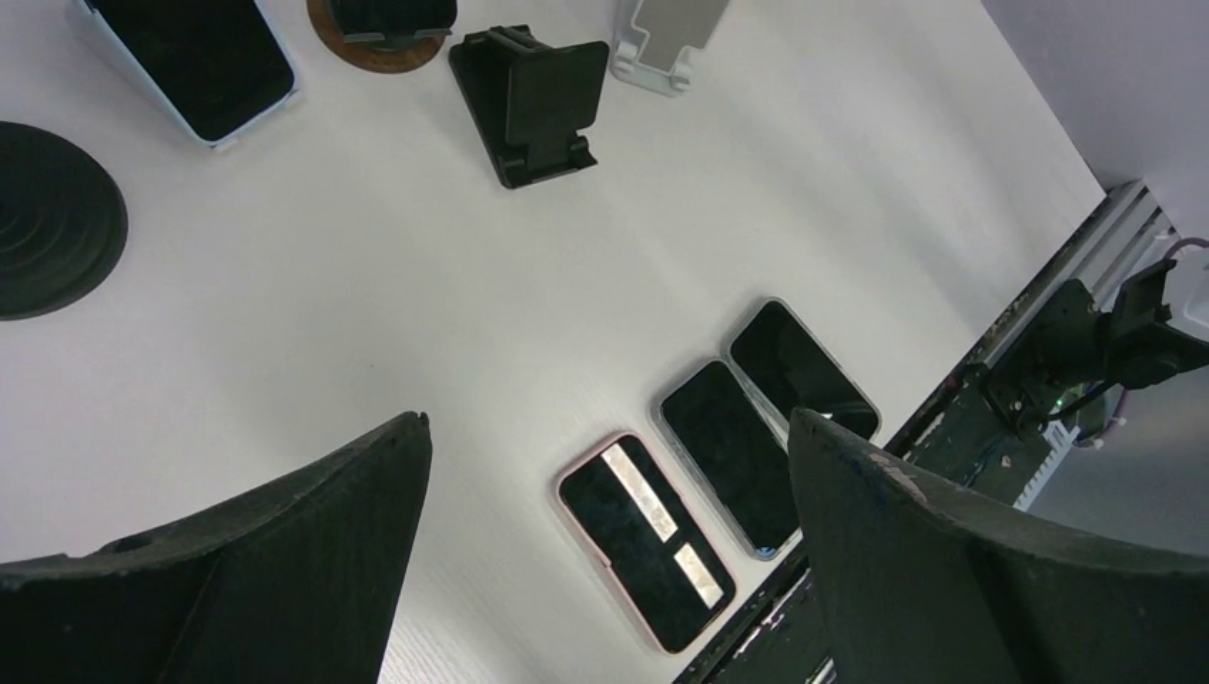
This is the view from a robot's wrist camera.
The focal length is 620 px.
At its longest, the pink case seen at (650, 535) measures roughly 5.7 inches.
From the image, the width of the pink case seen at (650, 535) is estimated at 2.6 inches.
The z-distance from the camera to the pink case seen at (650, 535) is 16.9 inches.
